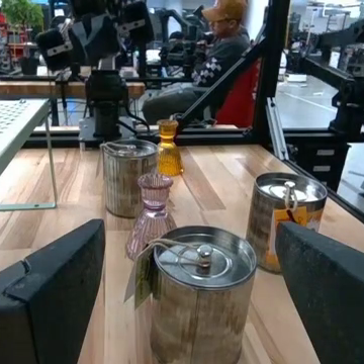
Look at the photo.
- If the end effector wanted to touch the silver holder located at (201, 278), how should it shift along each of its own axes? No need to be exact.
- Should be 2 cm to the right, 9 cm down and 10 cm forward.
